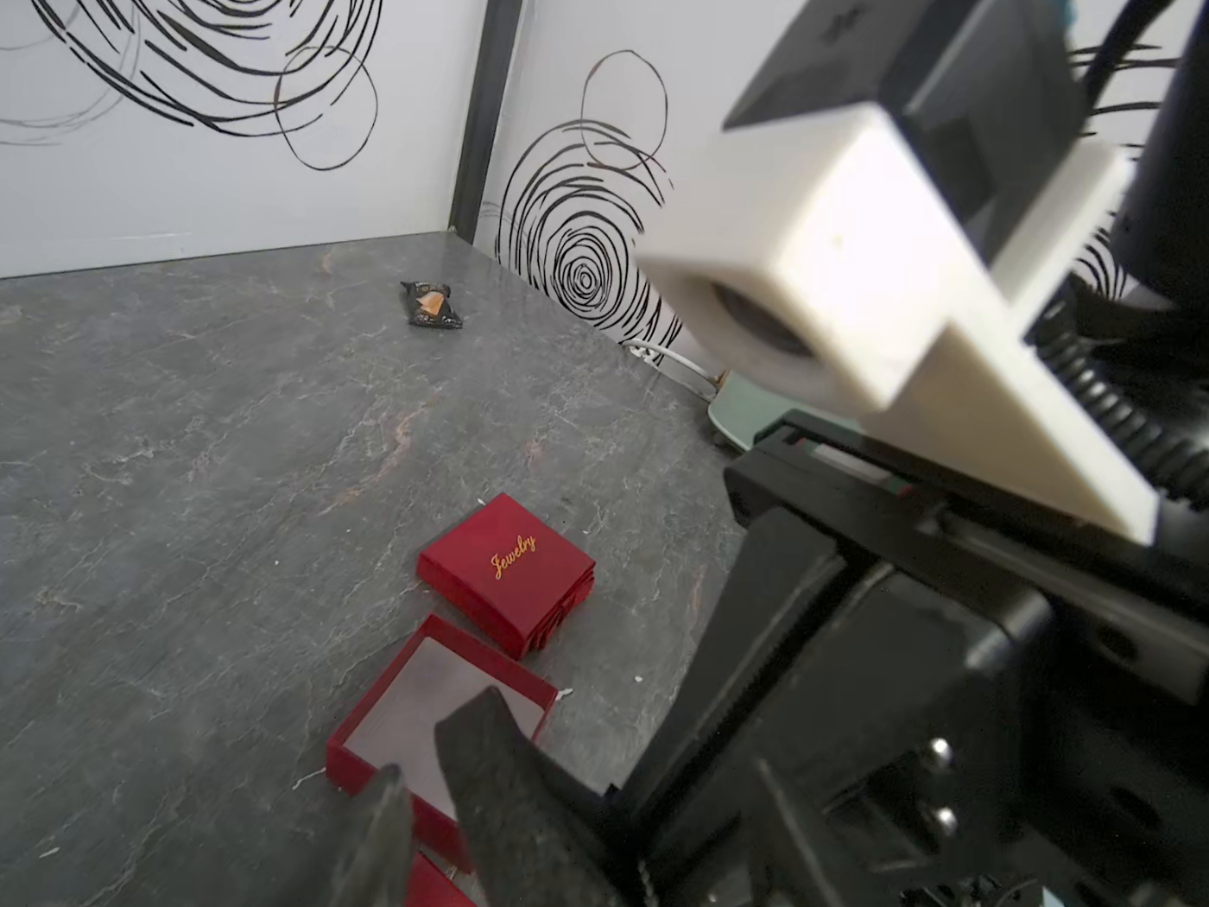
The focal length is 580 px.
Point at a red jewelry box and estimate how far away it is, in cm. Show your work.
Pixel: (503, 567)
Edges: (457, 526), (563, 617)
Span in pixels = √((563 - 457)² + (617 - 526)²) = 140 px
True span ≈ 8.9 cm
Depth = focal length × true span / span in pixels = 580 × 8.9 / 140 = 36.9 cm
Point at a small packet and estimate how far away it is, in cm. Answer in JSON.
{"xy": [427, 296], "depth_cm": 60.8}
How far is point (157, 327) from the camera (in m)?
0.465
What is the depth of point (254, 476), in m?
0.387
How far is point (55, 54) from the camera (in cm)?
44.2
